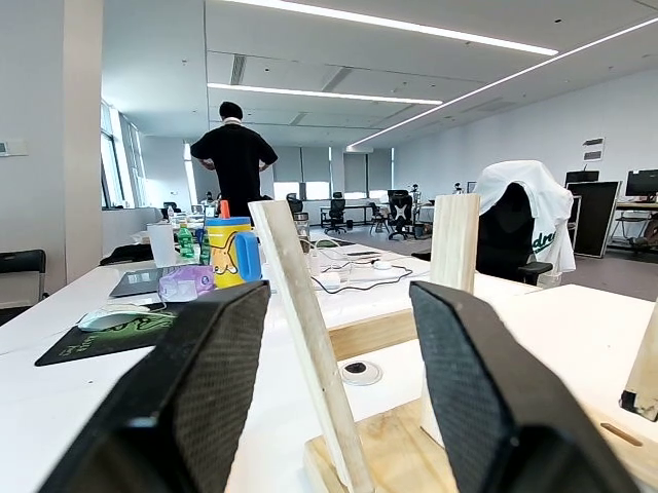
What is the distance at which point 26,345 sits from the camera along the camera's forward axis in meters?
0.563

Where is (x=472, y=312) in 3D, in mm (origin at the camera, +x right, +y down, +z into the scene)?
(31, 10, 71)

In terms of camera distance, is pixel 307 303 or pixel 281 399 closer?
pixel 307 303

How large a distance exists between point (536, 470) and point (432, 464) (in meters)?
0.234

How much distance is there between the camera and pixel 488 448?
55 millimetres

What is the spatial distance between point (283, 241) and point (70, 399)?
412 mm

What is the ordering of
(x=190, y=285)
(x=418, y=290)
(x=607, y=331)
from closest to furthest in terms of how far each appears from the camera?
(x=418, y=290)
(x=607, y=331)
(x=190, y=285)

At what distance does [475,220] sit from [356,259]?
3.054 feet

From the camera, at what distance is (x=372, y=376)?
0.406 metres

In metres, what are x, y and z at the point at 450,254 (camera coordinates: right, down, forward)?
(0.093, -0.012, 0.253)

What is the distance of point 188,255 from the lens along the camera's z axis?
4.603ft

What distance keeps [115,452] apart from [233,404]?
0.028 metres

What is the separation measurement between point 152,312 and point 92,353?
0.185 metres

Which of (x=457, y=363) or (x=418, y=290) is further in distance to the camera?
(x=418, y=290)

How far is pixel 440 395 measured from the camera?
7.6 cm

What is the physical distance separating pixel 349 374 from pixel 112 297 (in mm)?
746

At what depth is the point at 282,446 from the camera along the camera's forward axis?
303 mm

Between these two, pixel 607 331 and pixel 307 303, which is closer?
pixel 307 303

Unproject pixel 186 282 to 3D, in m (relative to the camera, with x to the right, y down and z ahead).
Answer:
(-0.367, 0.034, 0.768)

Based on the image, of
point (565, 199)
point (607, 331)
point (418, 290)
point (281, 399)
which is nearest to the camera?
point (418, 290)

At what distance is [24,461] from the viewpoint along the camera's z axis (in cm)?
29.4

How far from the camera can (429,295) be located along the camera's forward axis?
0.082 metres

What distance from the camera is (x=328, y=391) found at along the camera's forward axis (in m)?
0.204
